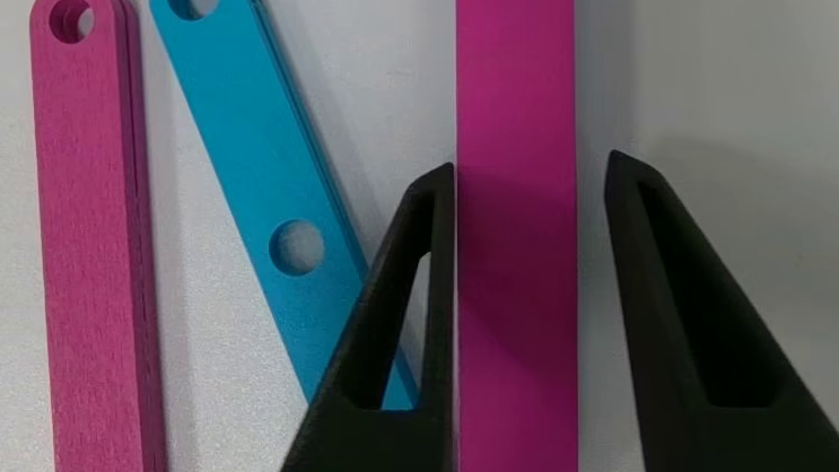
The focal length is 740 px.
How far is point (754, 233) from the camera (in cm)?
12.8
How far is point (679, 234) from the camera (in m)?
0.10
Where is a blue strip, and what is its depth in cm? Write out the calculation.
Position in the image: (253, 173)
Edges: (220, 185), (318, 146)
Span in the image = √((318 - 220)² + (185 - 146)²) = 105 px
Real span ≈ 1.9 cm
Distance = focal length · real span / span in the image = 740 · 1.9 / 105 = 13.4 cm
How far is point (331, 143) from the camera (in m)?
0.14
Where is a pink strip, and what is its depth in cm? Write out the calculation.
Position in the image: (94, 298)
Edges: (44, 294), (156, 286)
Span in the image = √((156 - 44)² + (294 - 286)²) = 112 px
Real span ≈ 2.0 cm
Distance = focal length · real span / span in the image = 740 · 2.0 / 112 = 13.2 cm
